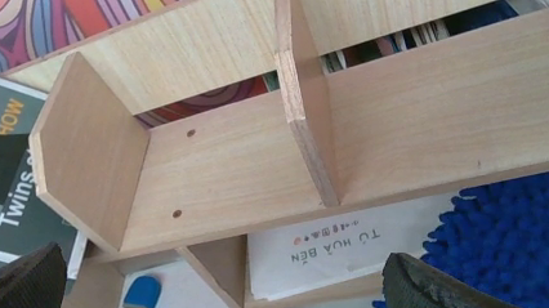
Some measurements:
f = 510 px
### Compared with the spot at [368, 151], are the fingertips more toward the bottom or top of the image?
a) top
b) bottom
b

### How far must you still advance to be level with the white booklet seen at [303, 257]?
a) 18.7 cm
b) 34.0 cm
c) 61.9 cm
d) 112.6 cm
a

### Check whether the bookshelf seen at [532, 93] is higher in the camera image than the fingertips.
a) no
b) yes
b

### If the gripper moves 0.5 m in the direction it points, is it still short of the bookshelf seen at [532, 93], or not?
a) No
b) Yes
a

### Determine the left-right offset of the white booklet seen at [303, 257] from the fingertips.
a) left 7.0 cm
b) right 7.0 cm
b

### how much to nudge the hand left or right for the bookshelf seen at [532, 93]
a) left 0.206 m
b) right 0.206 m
b

